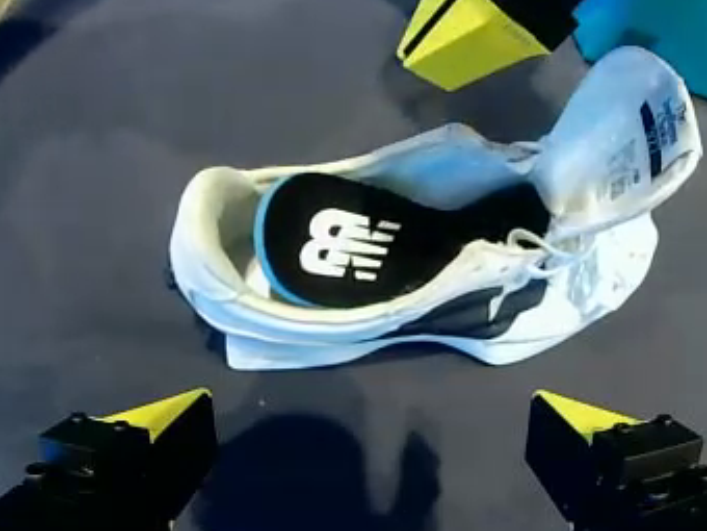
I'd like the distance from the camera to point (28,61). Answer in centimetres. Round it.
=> Approximately 30 centimetres.
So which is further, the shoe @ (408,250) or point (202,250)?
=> My answer is the shoe @ (408,250).
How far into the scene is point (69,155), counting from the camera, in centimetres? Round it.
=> 27 centimetres.
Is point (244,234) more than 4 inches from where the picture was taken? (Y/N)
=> Y
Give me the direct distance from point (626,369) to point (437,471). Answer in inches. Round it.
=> They're about 6 inches apart.
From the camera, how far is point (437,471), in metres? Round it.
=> Depth: 0.23 metres.
